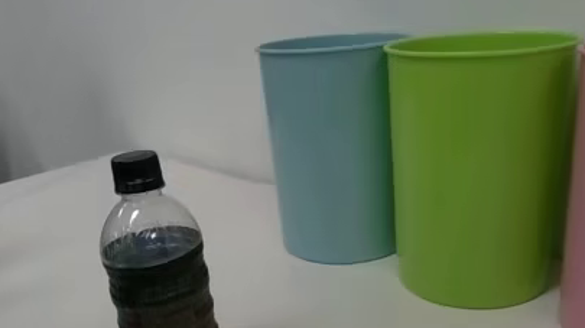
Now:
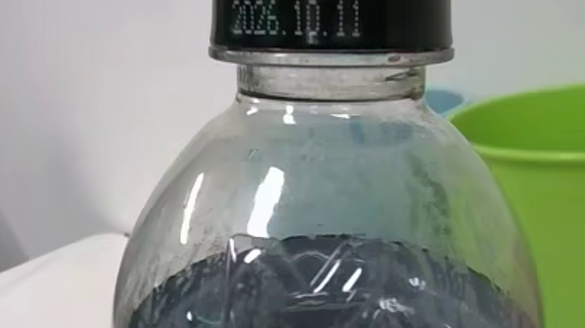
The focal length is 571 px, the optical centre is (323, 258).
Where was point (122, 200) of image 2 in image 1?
[148, 116]
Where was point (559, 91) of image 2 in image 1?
[474, 32]
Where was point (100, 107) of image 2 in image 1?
[138, 35]
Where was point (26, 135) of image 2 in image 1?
[65, 58]
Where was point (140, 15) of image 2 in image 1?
out of view
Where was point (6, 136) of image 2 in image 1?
[45, 59]
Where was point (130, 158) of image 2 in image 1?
[160, 80]
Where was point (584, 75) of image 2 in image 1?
[493, 24]
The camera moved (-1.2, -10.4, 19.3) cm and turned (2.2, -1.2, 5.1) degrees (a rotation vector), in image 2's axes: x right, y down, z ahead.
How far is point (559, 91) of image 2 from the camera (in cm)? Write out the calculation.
In image 1: (474, 32)
Lens distortion: small
With the camera's turn undone = (474, 32) rotated by (-2.2, 1.2, -5.1) degrees = (465, 43)
Shift in x = 465 - 559 = -94 px
Pixels from centre = 465 - 323 = 142 px
Depth = (focal length * move right - pixels from centre * move ahead) / shift = (571 * (-1.2) - 142 * 19.3) / (-94) = (-685.2 - 2740.6) / (-94) = -3425.8 / (-94) = 36.4 cm
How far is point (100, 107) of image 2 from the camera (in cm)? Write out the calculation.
In image 1: (138, 35)
Lens distortion: small
With the camera's turn undone = (138, 35) rotated by (-2.2, 1.2, -5.1) degrees = (136, 78)
Shift in x = 136 - 100 = 36 px
Pixels from centre = 136 - 323 = -187 px
Depth = (focal length * move right - pixels from centre * move ahead) / shift = (571 * (-1.2) - (-187) * 19.3) / 36 = (-685.2 - (-3609.1)) / 36 = 2923.9 / 36 = 81.2 cm
